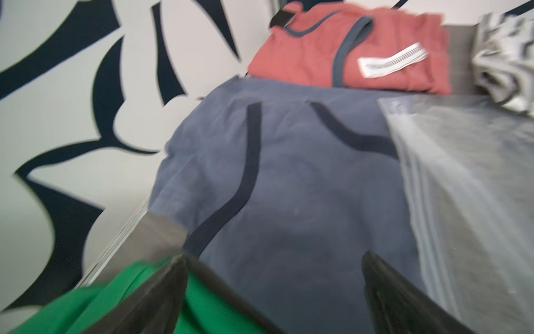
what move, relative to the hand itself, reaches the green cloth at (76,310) left: 158 millimeters, down: 82 millimeters, forward: 24 millimeters
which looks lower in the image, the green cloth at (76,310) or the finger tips the green cloth at (76,310)
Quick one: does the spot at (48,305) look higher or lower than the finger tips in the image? lower
